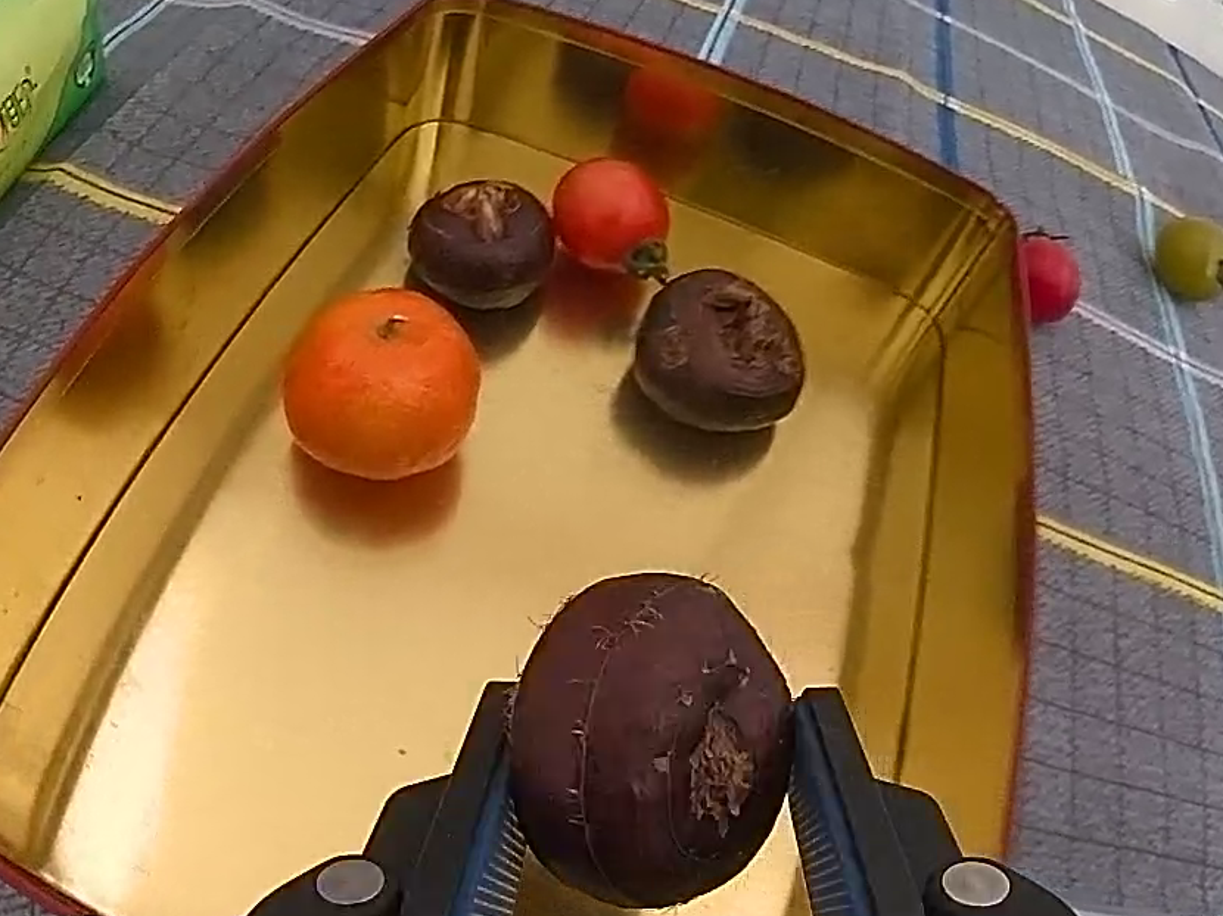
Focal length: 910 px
Prompt: If a function returns true when its first argument is farther from the camera, does `check(the dark fruit at (650, 729), the red cherry tomato at (609, 211))` return true?
a: no
b: yes
Response: a

Prompt: If a hook dragged the gold tin tray at (167, 663) horizontally until it lined up with the picture's centre, would it move right or left?
a: left
b: right
Response: b

Prompt: With equal real widths, which would appear narrower in the image: the red cherry tomato at (609, 211) or the dark fruit at (650, 729)?
a: the red cherry tomato
b: the dark fruit
Response: a

